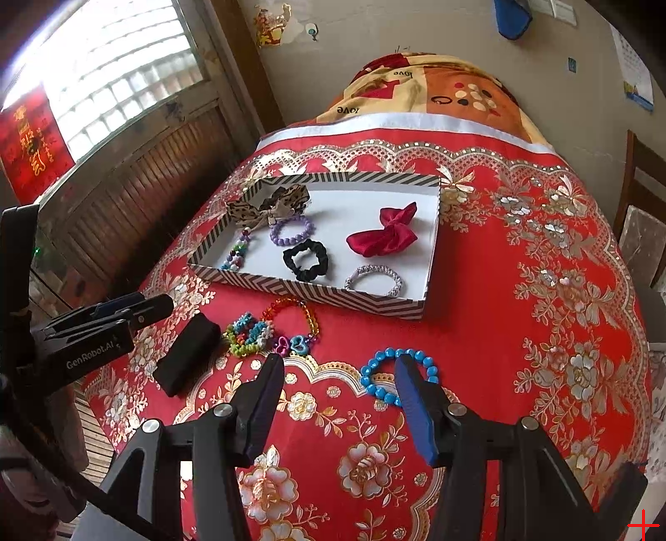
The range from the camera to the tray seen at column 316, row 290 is 25.7 cm.
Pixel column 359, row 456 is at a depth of 18.2 cm.
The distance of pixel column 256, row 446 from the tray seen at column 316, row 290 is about 19.6 cm.
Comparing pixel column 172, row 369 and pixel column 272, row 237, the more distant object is pixel column 272, row 237.
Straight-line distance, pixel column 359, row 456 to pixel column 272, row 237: 30.5 cm.
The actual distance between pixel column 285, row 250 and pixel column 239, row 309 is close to 9.5 cm.
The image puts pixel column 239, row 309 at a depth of 30.7 cm.
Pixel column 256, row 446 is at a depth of 6.9 cm.
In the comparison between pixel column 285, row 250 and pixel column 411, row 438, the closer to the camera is pixel column 411, row 438.
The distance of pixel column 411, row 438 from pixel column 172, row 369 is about 26.2 cm.
